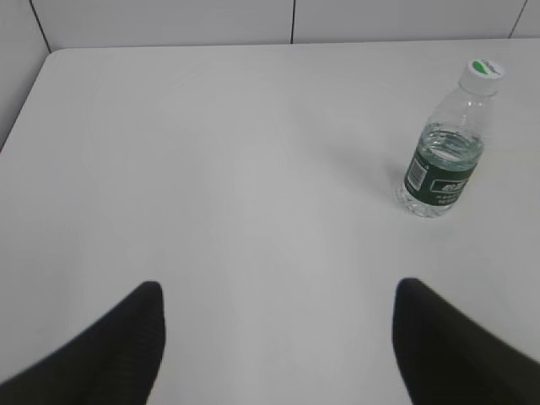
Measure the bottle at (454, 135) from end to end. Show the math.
Physical span: about 17.0 cm
Edges: (416, 213), (492, 62)
Span in pixels = sqrt((492 - 416)^2 + (213 - 62)^2) = 169 px
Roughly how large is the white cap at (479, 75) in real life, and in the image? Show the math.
Physical span: about 3.2 cm
Edges: (464, 69), (498, 84)
Span in pixels = sqrt((498 - 464)^2 + (84 - 69)^2) = 37 px
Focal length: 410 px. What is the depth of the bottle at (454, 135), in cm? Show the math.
Depth = focal length * physical span / span in pixels = 410 * 17.0 / 169 = 41.2 cm
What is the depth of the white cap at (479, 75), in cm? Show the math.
Depth = focal length * physical span / span in pixels = 410 * 3.2 / 37 = 35.5 cm
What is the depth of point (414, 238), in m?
0.446
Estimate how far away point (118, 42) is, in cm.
68.1
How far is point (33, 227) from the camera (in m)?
0.442
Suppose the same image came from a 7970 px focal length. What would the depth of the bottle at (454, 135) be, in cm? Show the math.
Depth = focal length * physical span / span in pixels = 7970 * 17.0 / 169 = 801.7 cm
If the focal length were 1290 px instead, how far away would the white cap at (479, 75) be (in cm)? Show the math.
Depth = focal length * physical span / span in pixels = 1290 * 3.2 / 37 = 111.6 cm
